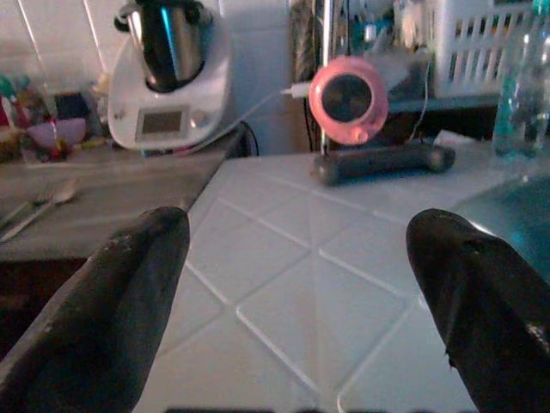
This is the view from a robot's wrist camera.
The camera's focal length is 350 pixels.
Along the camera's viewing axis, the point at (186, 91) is 73.7 centimeters out.
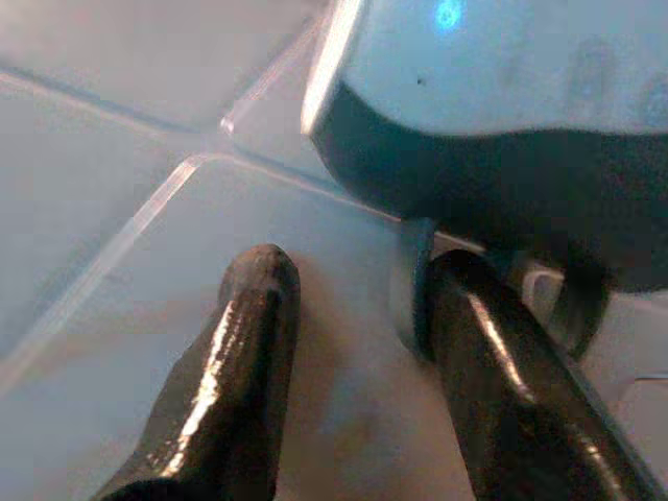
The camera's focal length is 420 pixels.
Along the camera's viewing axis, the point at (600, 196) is 6.8 centimeters out.
